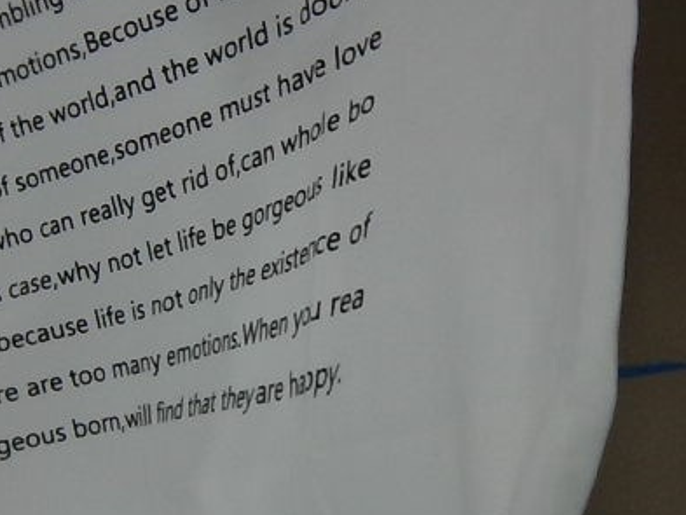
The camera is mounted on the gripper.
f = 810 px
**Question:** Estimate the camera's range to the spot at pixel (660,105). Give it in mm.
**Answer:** 276 millimeters

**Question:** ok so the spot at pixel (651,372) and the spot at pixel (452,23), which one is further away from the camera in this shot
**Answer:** the spot at pixel (651,372)

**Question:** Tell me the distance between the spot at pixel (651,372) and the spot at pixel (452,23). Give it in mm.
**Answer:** 148 millimeters

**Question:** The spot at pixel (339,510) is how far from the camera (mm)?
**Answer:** 252 millimeters

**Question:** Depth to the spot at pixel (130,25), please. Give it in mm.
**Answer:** 278 millimeters

